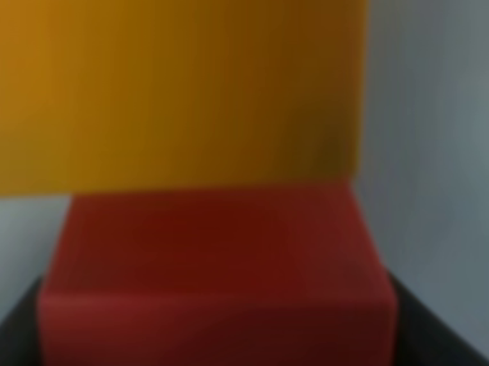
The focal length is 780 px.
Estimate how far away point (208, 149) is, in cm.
8.5
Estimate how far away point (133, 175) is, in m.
0.085
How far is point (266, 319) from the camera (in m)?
0.099
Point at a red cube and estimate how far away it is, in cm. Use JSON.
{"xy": [213, 307], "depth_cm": 9.9}
